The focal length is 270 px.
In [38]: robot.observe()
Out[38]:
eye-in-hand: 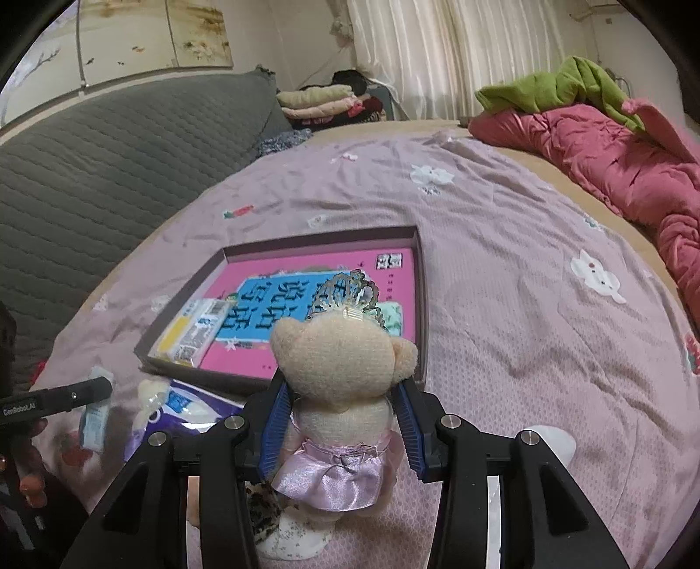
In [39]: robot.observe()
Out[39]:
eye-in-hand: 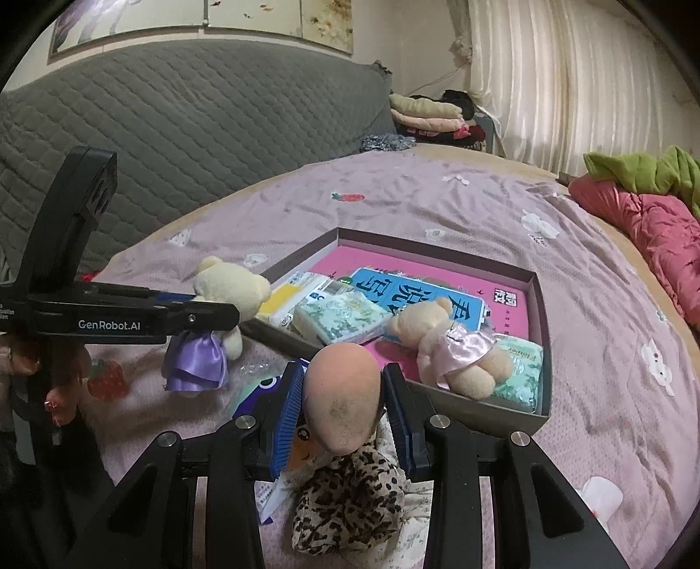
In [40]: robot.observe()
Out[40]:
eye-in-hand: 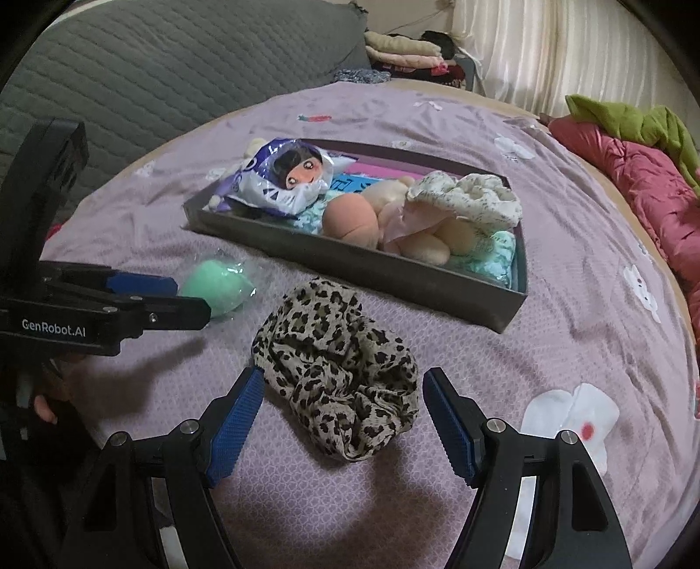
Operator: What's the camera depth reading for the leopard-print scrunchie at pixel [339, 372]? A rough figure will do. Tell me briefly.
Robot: Roughly 136 mm from the viewpoint.
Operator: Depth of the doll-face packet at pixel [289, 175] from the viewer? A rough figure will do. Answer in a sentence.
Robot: The camera is 202 mm from the doll-face packet at pixel [289, 175].
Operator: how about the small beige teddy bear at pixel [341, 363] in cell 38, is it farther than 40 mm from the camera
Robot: yes
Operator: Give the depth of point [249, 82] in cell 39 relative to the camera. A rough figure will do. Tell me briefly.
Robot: 621 mm from the camera.
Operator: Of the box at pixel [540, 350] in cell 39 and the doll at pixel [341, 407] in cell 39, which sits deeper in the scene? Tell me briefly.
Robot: My answer is the box.
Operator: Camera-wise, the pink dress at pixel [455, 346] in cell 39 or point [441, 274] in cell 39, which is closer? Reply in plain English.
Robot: The pink dress at pixel [455, 346] in cell 39, by the look of it.
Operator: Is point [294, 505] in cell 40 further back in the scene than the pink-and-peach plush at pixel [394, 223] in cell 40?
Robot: no
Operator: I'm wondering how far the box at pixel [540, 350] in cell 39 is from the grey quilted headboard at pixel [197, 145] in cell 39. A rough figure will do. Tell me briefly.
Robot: About 822 mm apart.
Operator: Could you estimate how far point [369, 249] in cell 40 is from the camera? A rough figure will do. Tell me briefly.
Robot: About 163 mm from the camera.
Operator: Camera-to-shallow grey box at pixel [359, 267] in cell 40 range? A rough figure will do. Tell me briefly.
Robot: Around 177 mm.
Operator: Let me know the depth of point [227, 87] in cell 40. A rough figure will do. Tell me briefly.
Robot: It's roughly 586 mm from the lens.
